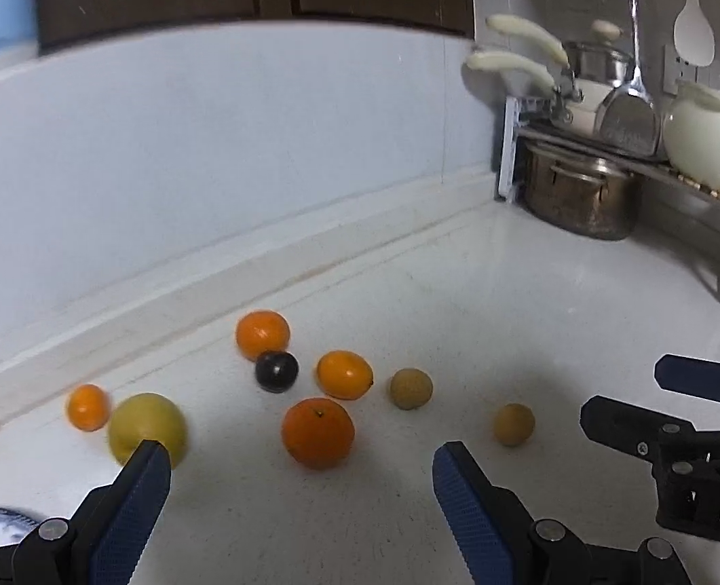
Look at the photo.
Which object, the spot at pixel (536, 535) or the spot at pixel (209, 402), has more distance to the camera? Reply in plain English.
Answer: The spot at pixel (209, 402) lies farther out.
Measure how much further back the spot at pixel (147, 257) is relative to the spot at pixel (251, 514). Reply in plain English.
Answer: Just about 0.104m.
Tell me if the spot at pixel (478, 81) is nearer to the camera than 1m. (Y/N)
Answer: Y
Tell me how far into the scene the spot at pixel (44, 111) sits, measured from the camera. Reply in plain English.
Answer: 0.200m.
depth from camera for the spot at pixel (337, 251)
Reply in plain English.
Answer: Looks like 0.427m.
